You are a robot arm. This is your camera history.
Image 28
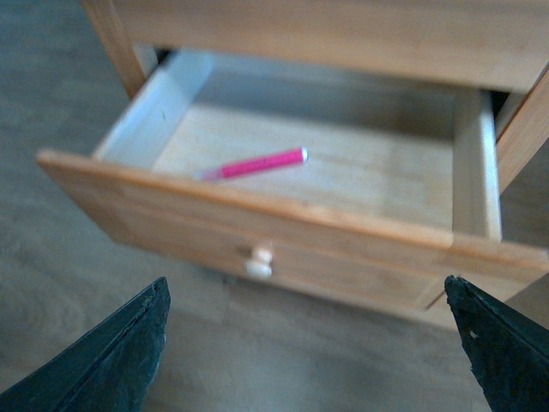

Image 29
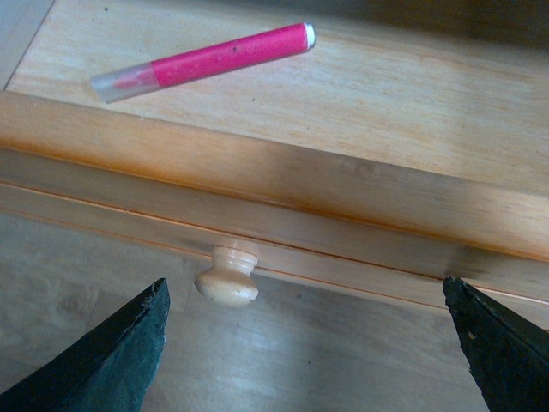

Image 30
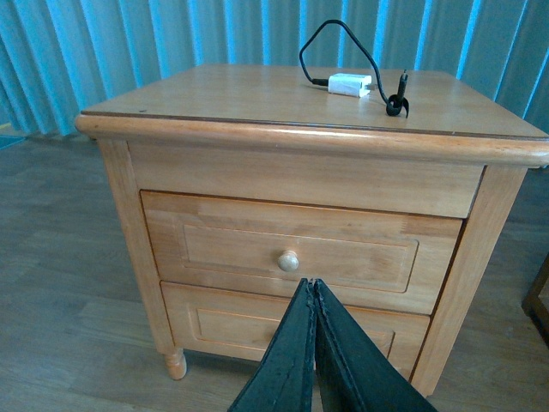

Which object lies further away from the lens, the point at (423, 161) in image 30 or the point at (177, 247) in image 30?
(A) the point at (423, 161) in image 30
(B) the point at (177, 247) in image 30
(B) the point at (177, 247) in image 30

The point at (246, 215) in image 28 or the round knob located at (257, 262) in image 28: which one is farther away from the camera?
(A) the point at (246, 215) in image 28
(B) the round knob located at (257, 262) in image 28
(B) the round knob located at (257, 262) in image 28

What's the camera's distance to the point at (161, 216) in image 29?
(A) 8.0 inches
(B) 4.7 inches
(B) 4.7 inches

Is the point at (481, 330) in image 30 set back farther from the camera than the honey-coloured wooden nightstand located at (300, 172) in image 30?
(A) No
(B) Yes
(B) Yes

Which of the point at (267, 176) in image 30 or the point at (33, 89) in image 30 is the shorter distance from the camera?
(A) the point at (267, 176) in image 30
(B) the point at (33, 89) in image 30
(A) the point at (267, 176) in image 30

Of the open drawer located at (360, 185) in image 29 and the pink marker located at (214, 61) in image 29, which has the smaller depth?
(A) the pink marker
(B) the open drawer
(B) the open drawer

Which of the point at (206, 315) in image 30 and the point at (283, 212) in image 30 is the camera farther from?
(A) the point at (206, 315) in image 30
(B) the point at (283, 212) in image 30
(A) the point at (206, 315) in image 30

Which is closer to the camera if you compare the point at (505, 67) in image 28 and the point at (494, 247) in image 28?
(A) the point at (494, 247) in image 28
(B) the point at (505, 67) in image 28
(A) the point at (494, 247) in image 28

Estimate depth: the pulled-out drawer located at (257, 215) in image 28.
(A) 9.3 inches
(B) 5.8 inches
(A) 9.3 inches

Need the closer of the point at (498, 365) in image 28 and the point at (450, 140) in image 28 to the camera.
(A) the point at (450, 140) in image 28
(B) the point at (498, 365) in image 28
(B) the point at (498, 365) in image 28

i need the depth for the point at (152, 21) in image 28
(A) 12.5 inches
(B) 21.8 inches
(A) 12.5 inches

